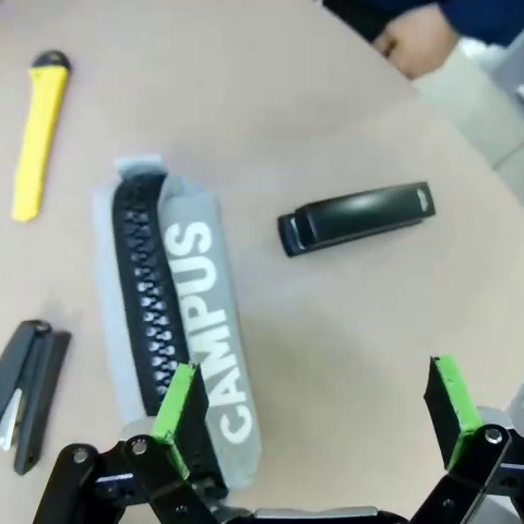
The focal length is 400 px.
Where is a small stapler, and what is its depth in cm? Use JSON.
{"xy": [357, 218], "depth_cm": 26.4}
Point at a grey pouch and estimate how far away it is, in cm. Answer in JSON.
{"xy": [178, 316], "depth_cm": 20.1}
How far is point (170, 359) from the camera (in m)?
0.194
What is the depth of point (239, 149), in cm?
29.7
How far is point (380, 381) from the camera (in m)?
0.311
